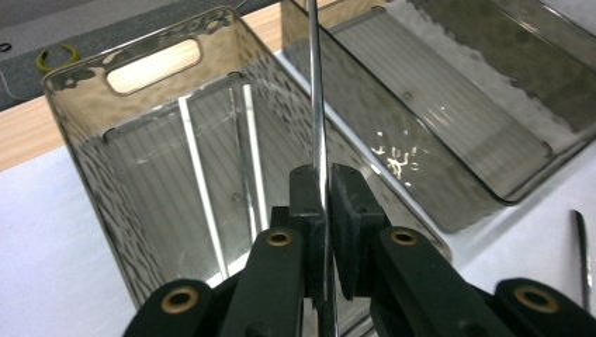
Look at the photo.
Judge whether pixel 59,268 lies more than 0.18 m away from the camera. yep
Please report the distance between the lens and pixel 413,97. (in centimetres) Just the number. 31.4
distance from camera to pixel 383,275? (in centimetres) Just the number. 6.9
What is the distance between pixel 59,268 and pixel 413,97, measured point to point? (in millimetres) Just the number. 347
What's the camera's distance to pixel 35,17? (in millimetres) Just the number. 1335
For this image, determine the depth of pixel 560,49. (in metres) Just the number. 0.248
